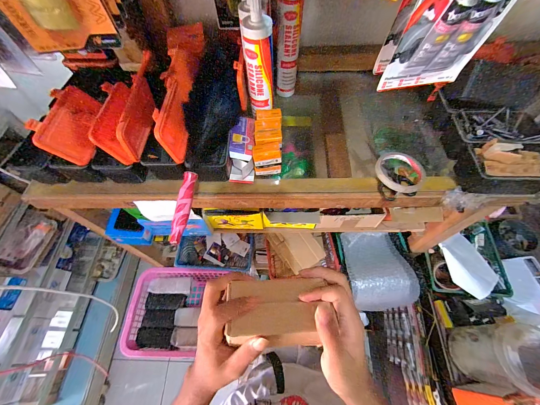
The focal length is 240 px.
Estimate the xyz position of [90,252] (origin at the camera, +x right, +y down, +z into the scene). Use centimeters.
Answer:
(-95.6, 26.3, 126.5)

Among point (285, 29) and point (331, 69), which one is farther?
point (331, 69)

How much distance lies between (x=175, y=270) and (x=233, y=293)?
2.894 ft

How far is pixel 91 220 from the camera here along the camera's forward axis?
0.612 m

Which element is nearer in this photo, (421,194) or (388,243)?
(421,194)

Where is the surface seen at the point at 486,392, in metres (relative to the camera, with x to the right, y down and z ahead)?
(0.554, 0.486, 0.608)

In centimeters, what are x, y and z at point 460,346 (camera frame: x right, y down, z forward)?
(53.7, 40.7, 67.1)

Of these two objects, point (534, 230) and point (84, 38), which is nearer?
point (84, 38)

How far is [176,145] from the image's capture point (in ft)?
1.354

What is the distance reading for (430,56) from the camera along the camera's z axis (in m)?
0.244

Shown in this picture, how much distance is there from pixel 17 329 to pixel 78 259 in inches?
14.44

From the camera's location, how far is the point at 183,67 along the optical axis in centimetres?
50.1

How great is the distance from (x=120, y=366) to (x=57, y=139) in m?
1.806

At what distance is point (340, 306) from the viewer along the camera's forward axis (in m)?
0.266

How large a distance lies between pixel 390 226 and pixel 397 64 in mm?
544

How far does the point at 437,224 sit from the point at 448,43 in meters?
0.555

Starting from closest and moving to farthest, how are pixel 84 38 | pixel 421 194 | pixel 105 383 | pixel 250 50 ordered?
pixel 84 38
pixel 250 50
pixel 421 194
pixel 105 383

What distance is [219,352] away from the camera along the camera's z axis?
0.272 m

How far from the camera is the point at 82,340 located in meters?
1.226

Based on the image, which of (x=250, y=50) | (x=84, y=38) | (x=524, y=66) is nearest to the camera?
(x=84, y=38)

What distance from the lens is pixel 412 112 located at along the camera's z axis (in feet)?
1.833

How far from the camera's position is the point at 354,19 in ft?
1.841

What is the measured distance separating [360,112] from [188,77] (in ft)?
1.399
